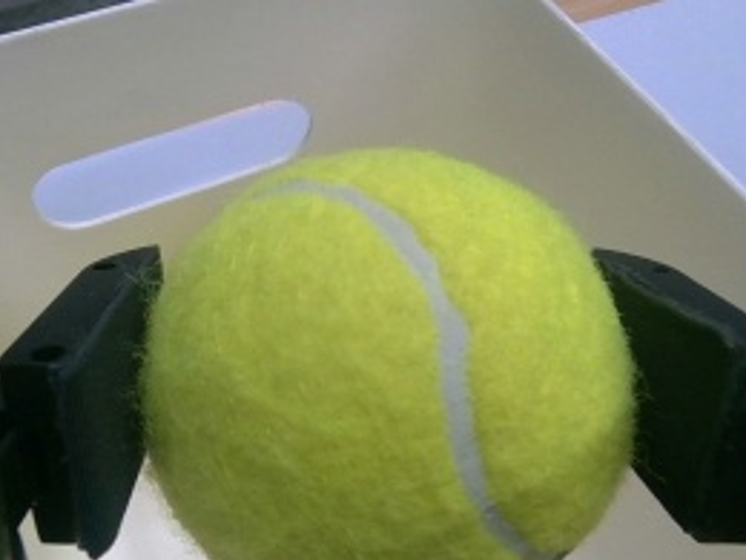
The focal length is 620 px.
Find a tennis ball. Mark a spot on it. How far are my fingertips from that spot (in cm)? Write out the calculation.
Where the fingertips would meet: pixel (359, 317), depth ~ 10.8 cm
Tennis ball: pixel (385, 389), depth ~ 7.3 cm
Ahead = object depth - fingertip depth = 7.3 - 10.8 = -3.5 cm
Right of the fingertips ~ 0.2 cm
Down from the fingertips ~ 1.0 cm
Total distance = sqrt(ahead**2 + right**2 + down**2) = sqrt((-3.5)**2 + 0.2**2 + 1.0**2) = 3.6 cm
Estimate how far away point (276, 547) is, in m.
0.08
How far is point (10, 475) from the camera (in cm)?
7.5
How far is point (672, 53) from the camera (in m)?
0.36
